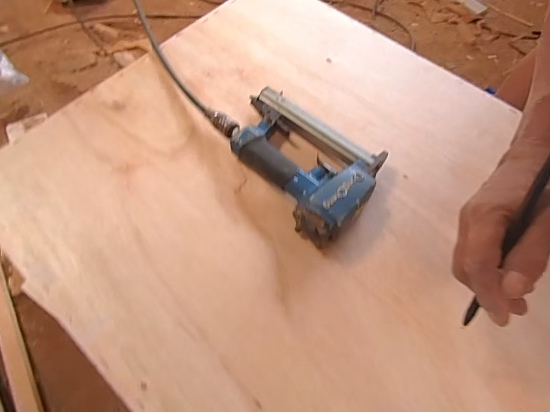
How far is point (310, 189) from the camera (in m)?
0.394
